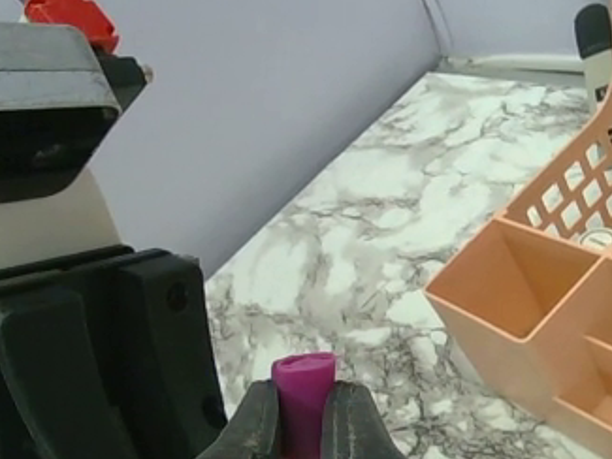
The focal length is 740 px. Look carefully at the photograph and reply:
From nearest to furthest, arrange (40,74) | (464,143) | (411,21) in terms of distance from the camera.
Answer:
(40,74) → (464,143) → (411,21)

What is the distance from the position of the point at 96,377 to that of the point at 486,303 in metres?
0.301

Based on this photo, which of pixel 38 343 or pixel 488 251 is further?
pixel 488 251

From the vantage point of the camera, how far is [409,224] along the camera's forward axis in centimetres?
62.8

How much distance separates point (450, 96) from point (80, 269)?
2.009 feet

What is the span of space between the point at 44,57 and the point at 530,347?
25.9 cm

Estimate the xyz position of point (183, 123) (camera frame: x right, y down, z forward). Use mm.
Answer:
(-118, -101, 738)

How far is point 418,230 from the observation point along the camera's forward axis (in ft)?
2.010

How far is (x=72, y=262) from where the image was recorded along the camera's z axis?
7.95 inches

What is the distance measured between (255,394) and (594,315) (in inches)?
10.85

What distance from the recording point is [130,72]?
0.630ft

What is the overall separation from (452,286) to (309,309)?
21.4cm

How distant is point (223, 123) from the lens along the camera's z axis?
2.482ft

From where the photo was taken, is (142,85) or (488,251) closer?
(142,85)

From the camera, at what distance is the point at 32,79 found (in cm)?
16.2

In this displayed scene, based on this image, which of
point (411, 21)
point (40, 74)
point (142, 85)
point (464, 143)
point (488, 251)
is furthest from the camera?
point (411, 21)

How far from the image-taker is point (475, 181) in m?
0.623

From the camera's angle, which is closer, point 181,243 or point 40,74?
point 40,74

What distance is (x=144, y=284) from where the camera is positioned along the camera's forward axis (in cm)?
19.3

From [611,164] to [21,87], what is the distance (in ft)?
1.298

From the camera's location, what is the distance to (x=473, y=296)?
428 millimetres

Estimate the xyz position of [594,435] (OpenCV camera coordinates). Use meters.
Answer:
(0.146, 0.104, 0.361)

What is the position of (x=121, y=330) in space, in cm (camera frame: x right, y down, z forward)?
(-4.9, 2.7, 20.0)
